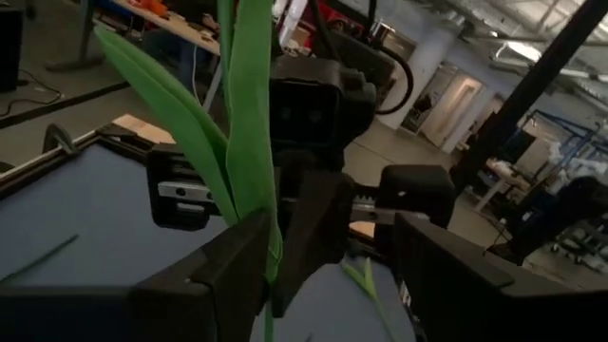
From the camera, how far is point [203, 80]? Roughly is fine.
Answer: 3.0 meters.
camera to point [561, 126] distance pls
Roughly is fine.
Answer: 4.8 meters.
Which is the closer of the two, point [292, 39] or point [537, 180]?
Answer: Point [292, 39].
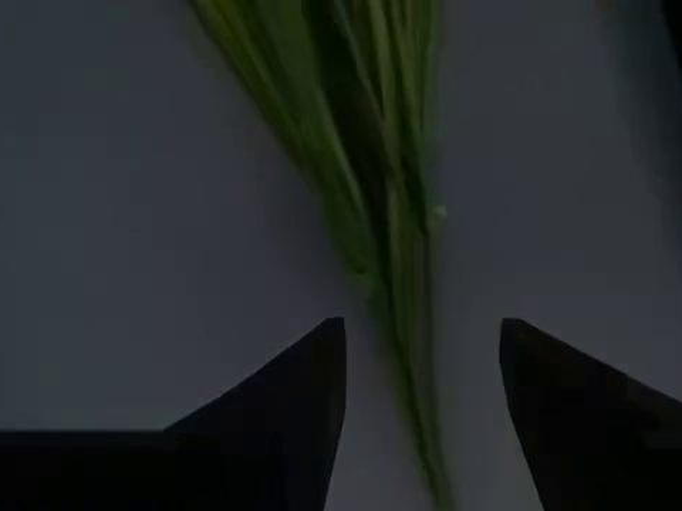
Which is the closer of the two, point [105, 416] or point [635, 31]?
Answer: Point [635, 31].
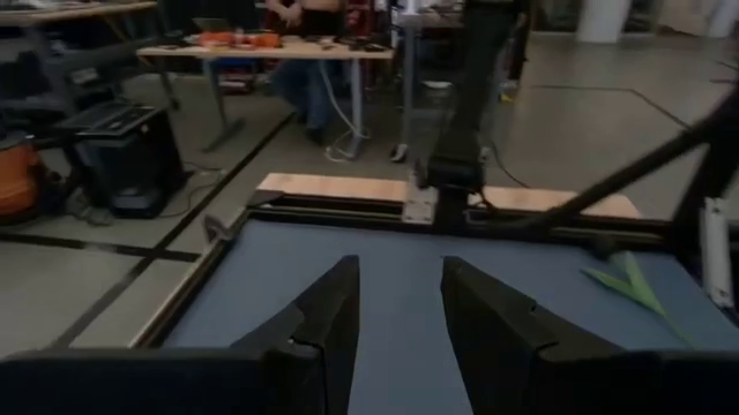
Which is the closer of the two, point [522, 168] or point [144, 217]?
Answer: Point [144, 217].
